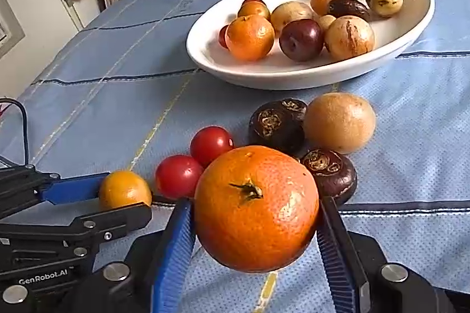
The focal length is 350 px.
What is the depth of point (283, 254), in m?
0.10
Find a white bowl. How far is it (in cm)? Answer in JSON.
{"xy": [332, 72], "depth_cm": 24.9}
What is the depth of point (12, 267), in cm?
12.3
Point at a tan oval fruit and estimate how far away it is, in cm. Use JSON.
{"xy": [339, 121], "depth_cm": 20.8}
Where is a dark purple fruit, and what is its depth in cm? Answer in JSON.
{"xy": [304, 36], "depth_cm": 29.3}
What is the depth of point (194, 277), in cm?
18.4
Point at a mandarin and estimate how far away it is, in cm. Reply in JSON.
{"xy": [256, 198], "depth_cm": 10.6}
